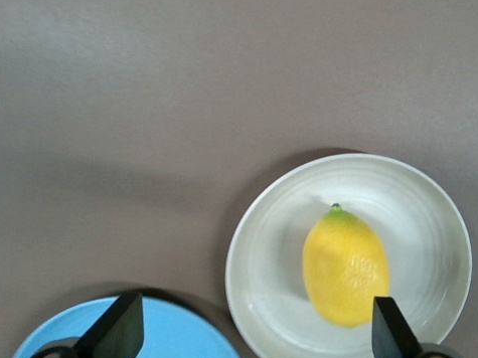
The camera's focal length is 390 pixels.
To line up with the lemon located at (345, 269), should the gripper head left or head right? Right.
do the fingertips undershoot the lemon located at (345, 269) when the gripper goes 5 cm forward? Yes.
